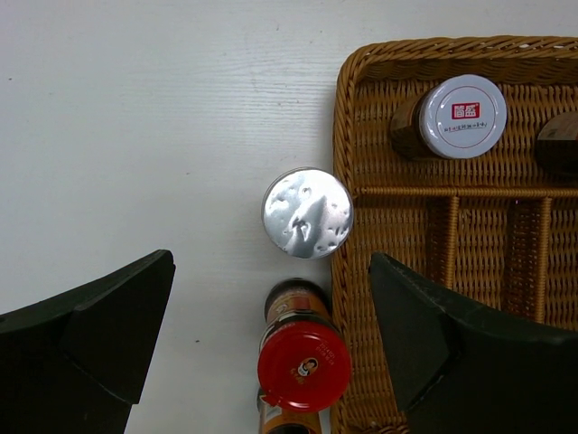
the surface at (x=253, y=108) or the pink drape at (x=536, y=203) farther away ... No pink drape visible.
line length the surface at (x=204, y=133) to the surface at (x=453, y=234) ... 25.7 cm.
sensor-to-surface at (x=346, y=261) distance ... 31.5 cm.
silver-lidded bottle pixel ... (x=306, y=213)
